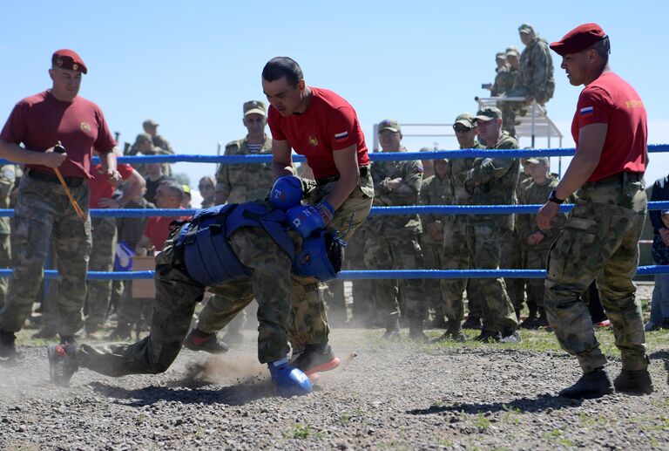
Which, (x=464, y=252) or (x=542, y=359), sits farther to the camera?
(x=464, y=252)

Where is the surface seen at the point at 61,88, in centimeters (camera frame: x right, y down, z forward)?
(-224, -112, 1446)

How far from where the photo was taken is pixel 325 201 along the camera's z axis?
1081 cm

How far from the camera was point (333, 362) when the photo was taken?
11758 millimetres

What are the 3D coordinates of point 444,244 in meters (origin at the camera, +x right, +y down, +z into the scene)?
(1.11, 0.19, 17.75)

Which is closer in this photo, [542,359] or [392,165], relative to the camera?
[542,359]

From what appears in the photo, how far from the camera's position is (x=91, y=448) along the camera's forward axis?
8266mm

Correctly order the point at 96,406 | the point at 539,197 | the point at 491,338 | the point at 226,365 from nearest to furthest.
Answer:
1. the point at 96,406
2. the point at 226,365
3. the point at 491,338
4. the point at 539,197

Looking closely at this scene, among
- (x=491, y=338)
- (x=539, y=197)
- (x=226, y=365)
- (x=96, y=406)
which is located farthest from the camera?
(x=539, y=197)

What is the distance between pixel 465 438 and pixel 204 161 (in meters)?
8.74

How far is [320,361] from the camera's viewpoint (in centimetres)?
1170

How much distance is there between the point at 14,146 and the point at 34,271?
102cm

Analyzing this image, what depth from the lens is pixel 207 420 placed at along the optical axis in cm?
917

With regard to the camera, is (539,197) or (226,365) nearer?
(226,365)

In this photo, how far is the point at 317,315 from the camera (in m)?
11.8

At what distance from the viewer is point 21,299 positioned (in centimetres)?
1405

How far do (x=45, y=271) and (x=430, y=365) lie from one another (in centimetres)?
488

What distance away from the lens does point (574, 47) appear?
10.3 metres

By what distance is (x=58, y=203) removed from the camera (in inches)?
566

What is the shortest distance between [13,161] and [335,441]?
7.44m

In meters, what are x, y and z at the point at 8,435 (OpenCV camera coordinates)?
(-1.64, 1.06, 8.86)

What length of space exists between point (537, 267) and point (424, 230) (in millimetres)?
1873

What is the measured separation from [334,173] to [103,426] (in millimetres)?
3127
